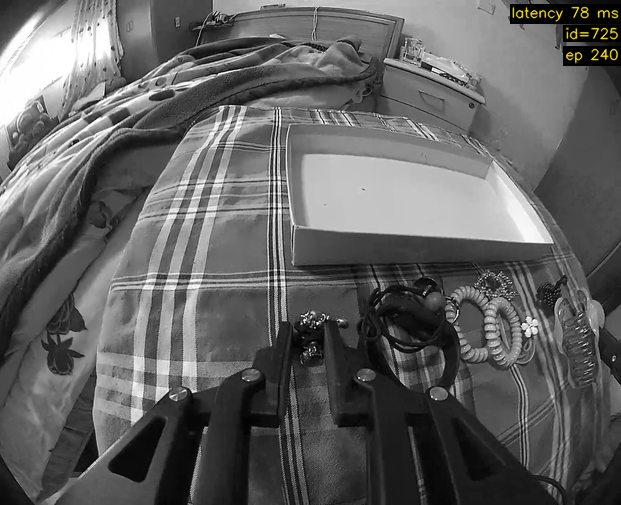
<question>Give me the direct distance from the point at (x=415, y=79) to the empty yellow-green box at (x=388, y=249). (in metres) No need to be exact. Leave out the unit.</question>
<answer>0.88</answer>
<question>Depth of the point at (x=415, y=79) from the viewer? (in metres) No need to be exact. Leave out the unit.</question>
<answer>0.60</answer>
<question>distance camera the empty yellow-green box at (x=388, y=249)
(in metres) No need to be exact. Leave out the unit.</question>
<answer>0.14</answer>
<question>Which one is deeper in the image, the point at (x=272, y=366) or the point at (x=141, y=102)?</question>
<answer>point at (x=141, y=102)</answer>
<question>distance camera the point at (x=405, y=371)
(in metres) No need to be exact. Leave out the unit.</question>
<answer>0.12</answer>
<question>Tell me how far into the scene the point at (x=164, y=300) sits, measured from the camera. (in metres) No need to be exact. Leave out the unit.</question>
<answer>0.13</answer>
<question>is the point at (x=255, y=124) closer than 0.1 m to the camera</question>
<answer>No.</answer>
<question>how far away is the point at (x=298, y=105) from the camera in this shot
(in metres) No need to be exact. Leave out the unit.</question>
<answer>0.45</answer>
